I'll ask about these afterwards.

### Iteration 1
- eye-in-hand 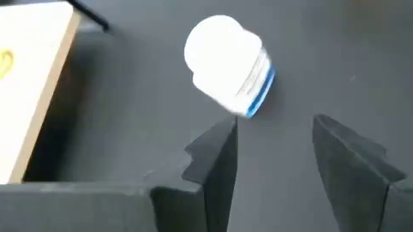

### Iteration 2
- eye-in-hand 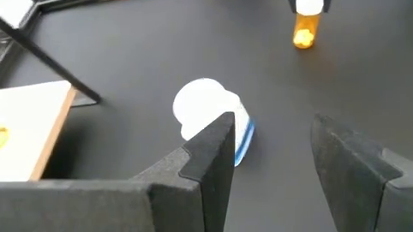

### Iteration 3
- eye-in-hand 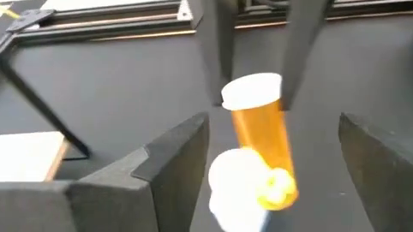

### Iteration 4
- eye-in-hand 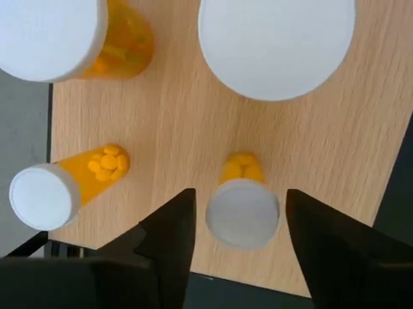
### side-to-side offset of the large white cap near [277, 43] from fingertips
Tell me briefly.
From here, 0.01 meters right.

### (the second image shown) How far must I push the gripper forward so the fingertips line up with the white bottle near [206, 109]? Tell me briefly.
Around 0.09 meters to go.

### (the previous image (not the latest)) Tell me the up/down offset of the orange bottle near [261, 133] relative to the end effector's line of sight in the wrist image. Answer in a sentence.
That's 0.01 meters down, gripper frame.

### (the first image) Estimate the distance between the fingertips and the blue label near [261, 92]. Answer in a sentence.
Distance is 0.12 meters.

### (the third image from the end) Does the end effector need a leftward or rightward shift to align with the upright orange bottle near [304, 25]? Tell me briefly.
Confirmed: right.

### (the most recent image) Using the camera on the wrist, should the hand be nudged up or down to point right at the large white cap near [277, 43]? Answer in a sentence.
Shift up, then it points at the large white cap near [277, 43].

